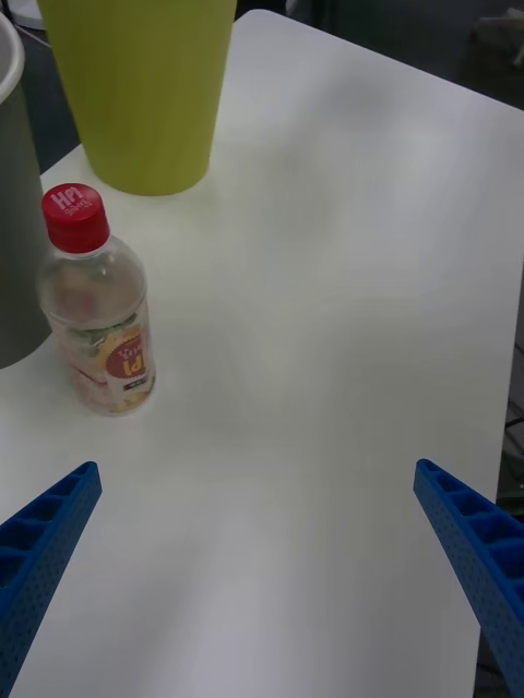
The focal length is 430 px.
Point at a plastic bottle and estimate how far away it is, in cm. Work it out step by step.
Position in the image: (95, 311)
Edges: (42, 304), (145, 293)
Size in pixels = √((145 − 42)² + (304 − 293)²) = 104 px
True size ≈ 6.1 cm
Depth = focal length × true size ÷ size in pixels = 430 × 6.1 ÷ 104 = 25.2 cm
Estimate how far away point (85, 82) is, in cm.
41.5
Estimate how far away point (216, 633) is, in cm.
30.6
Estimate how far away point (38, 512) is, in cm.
12.3
